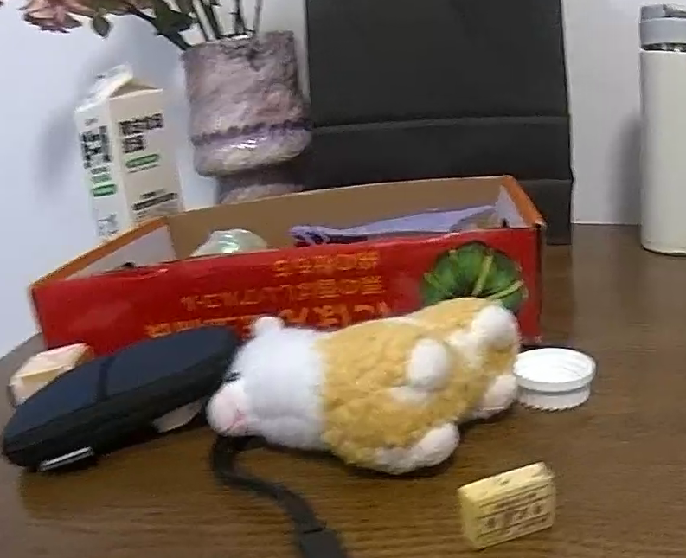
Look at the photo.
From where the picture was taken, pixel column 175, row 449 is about 295 mm away.
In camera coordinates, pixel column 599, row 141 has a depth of 652 mm.
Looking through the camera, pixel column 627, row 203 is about 659 mm away.
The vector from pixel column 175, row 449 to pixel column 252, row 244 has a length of 237 mm.
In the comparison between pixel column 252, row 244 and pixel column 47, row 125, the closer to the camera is pixel column 252, row 244.
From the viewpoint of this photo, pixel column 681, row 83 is 482 mm away.
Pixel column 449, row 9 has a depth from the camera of 565 mm.
